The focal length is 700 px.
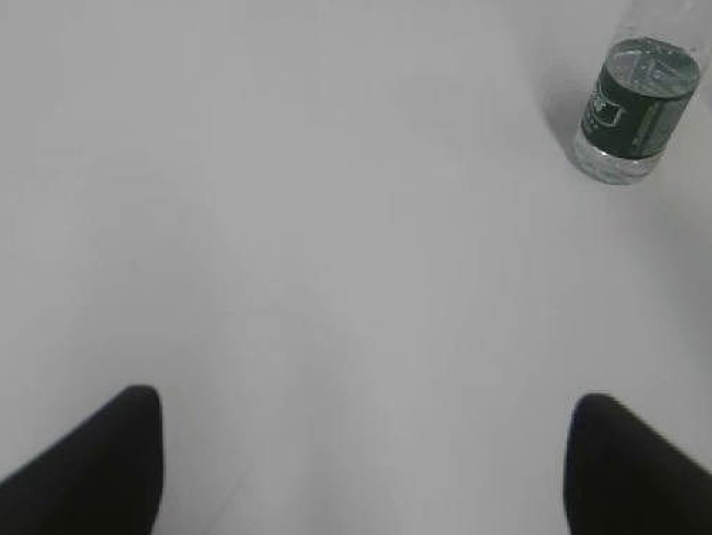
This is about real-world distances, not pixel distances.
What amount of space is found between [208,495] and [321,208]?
0.606ft

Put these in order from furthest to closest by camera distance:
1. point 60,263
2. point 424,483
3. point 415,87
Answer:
point 415,87 > point 60,263 > point 424,483

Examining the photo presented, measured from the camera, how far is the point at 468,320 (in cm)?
39.0

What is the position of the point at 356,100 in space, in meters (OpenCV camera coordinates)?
(0.000, -0.121, 0.503)

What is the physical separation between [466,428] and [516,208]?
0.154 meters

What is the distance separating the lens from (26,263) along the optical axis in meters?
0.410

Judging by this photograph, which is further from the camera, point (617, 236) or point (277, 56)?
point (277, 56)

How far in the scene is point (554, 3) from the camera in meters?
0.582

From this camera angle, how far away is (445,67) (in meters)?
0.527

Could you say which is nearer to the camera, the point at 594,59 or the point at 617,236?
the point at 617,236

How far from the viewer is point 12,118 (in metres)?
0.485

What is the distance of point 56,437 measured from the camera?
34.7 cm

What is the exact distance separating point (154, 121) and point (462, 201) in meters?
0.221

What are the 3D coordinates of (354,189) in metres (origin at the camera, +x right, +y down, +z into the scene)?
(-0.001, -0.050, 0.449)

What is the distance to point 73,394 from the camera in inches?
14.19

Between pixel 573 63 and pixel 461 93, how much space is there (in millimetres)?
97

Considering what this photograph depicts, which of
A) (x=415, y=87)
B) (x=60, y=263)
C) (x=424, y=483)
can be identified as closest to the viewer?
(x=424, y=483)

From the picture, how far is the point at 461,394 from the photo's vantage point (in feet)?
1.193

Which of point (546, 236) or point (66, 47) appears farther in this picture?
point (66, 47)

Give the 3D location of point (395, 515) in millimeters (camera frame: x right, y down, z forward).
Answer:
(18, 113, 327)

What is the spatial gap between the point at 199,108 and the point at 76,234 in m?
0.130

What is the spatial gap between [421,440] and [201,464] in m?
0.107

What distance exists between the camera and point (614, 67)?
0.393m
